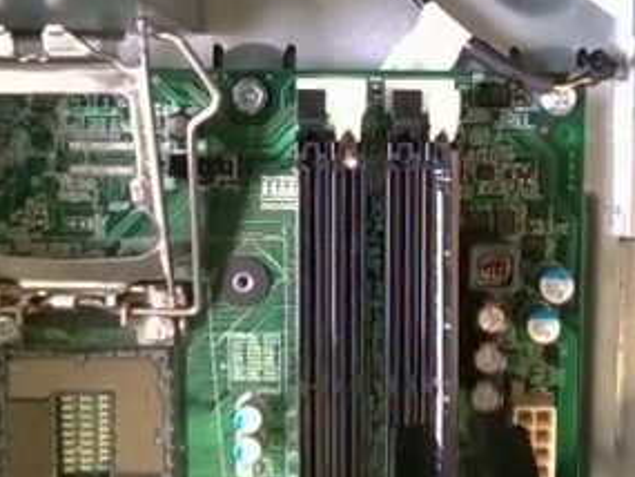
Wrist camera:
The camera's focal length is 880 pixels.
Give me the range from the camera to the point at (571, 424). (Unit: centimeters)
21.2 centimeters

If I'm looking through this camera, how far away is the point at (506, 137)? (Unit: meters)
0.204 meters

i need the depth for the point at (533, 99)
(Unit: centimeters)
20.3 centimeters

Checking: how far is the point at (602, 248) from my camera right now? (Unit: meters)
0.215 meters

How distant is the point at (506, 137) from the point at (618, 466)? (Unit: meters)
0.093 meters

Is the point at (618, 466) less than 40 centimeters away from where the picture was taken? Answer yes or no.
Yes

